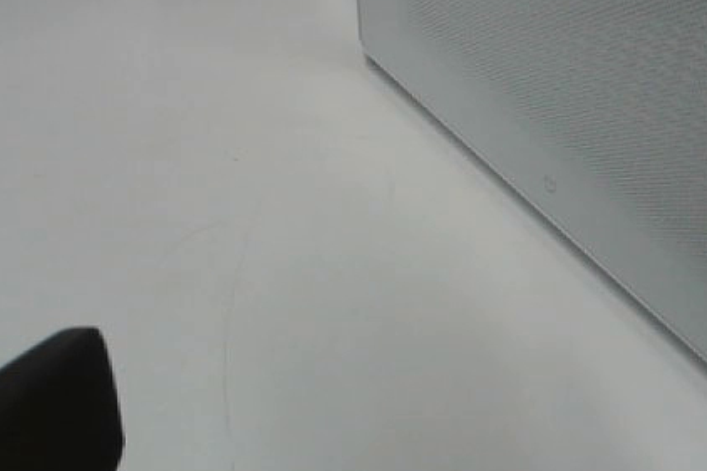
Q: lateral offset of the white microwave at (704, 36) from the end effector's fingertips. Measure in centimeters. 9.2 centimeters to the right, more or less.
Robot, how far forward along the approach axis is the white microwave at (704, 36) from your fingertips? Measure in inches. Approximately 7.2 inches.
